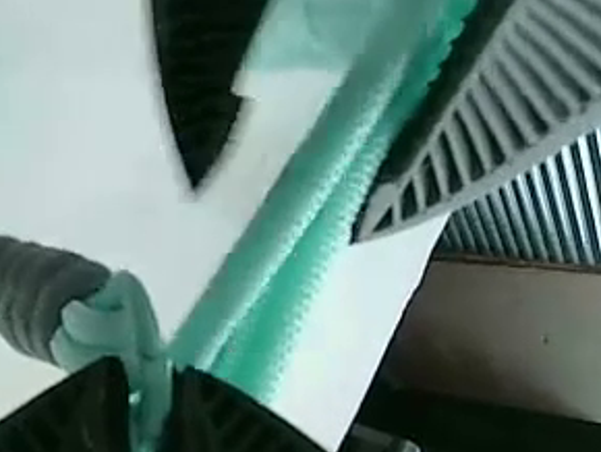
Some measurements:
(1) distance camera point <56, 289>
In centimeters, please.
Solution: 14.6
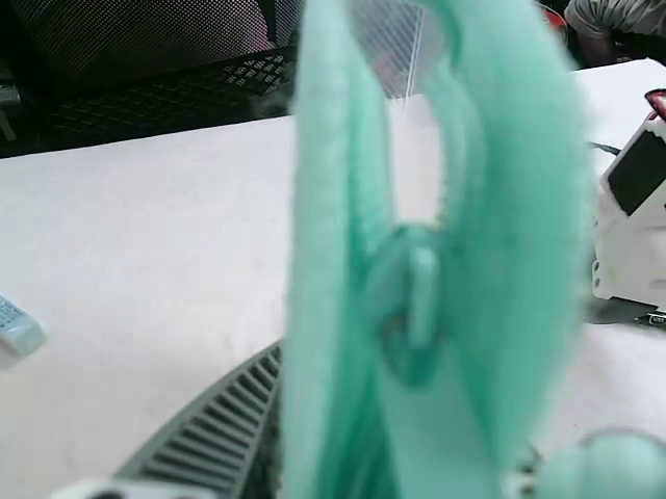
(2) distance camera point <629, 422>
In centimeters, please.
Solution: 25.1
